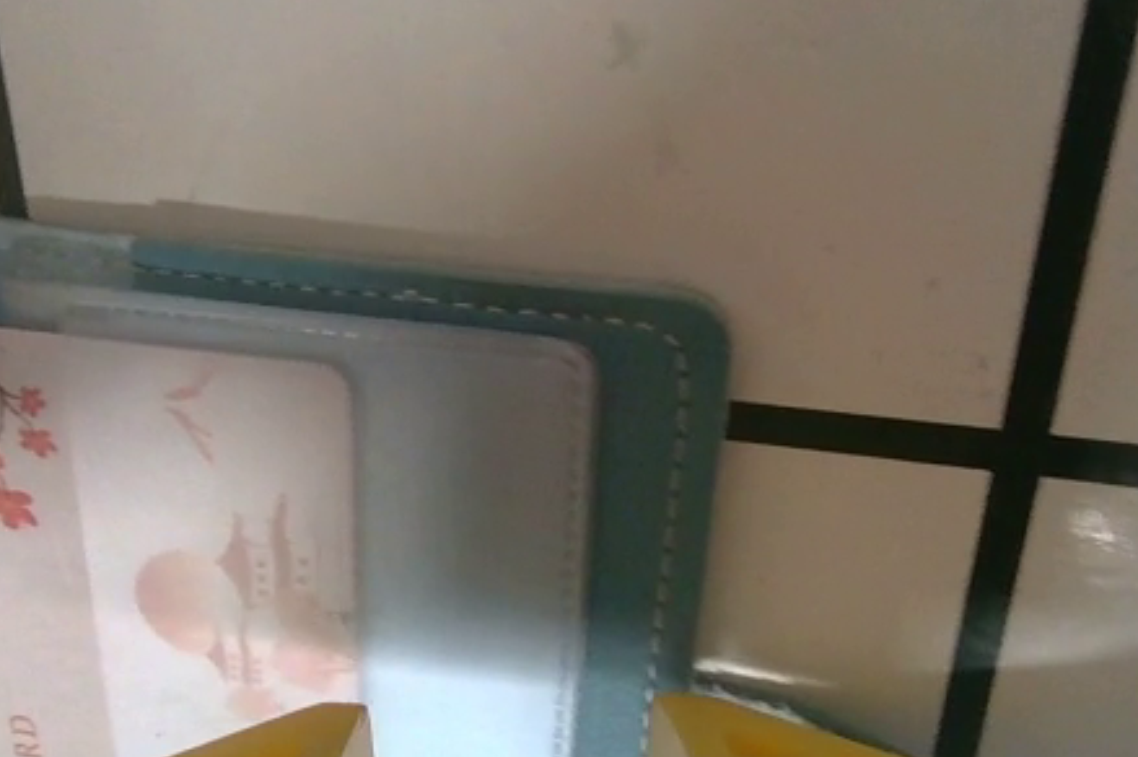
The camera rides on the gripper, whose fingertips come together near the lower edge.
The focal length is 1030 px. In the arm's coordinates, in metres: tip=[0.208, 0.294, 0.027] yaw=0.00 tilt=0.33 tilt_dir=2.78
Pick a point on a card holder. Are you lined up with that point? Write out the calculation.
Card holder: at (535, 423)
Where the gripper would land: (552, 656)
Offset right in the image ~ -0.001 m
Offset up in the image ~ 0.026 m
Image right, in the arm's axes = (cos(yaw), sin(yaw)) = (cos(0.00), sin(0.00)) = (1.000, 0.000)
Image up, in the arm's axes = (-sin(yaw), cos(yaw)) = (0.000, 1.000)
Move = offset right * image right + offset up * image up = -0.001 * (1.000, 0.000) + 0.026 * (0.000, 1.000) = (-0.001, 0.026) m
Target = tip + move = (0.208, 0.294) + (-0.001, 0.026) = (0.207, 0.320) m
Distance to move = sqrt((-0.001)**2 + 0.026**2) = 0.026 m
Lined up (within 0.02 m)? 0.026 >= 0.02, so no
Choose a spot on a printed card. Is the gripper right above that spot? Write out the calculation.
Printed card: at (128, 514)
Where the gripper would land: (552, 656)
Offset right in the image ~ -0.048 m
Offset up in the image ~ 0.012 m
Image right, in the arm's axes = (cos(yaw), sin(yaw)) = (cos(0.00), sin(0.00)) = (1.000, 0.000)
Image up, in the arm's axes = (-sin(yaw), cos(yaw)) = (0.000, 1.000)
Move = offset right * image right + offset up * image up = -0.048 * (1.000, 0.000) + 0.012 * (0.000, 1.000) = (-0.048, 0.012) m
Target = tip + move = (0.208, 0.294) + (-0.048, 0.012) = (0.160, 0.306) m
Distance to move = sqrt((-0.048)**2 + 0.012**2) = 0.049 m
Lined up (within 0.02 m)? 0.049 >= 0.02, so no
